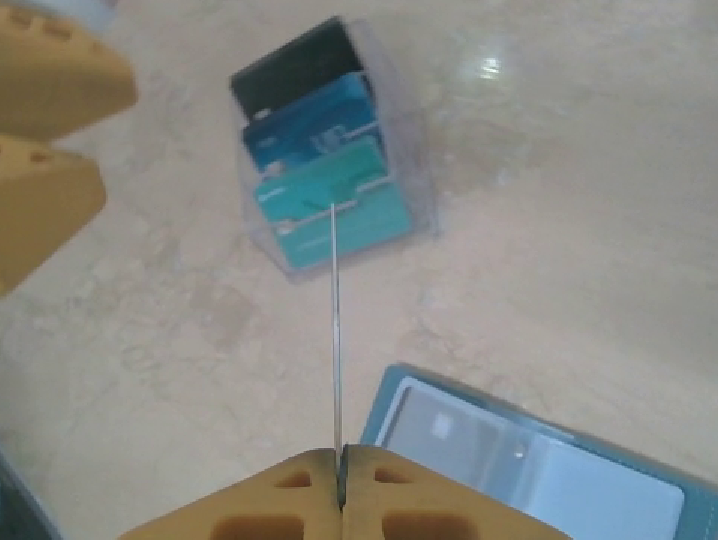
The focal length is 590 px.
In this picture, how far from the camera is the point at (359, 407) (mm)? The point at (359, 407) is at a depth of 328 mm.
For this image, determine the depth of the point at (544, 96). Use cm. The point at (544, 96) has a depth from the camera of 32.9 cm.
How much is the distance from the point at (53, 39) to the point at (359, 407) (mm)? The actual distance between the point at (53, 39) and the point at (359, 407) is close to 228 mm.
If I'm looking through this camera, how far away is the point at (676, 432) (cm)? The point at (676, 432) sits 24.4 cm from the camera.
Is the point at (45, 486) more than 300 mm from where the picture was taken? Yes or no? yes
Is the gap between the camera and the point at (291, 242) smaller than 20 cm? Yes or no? no
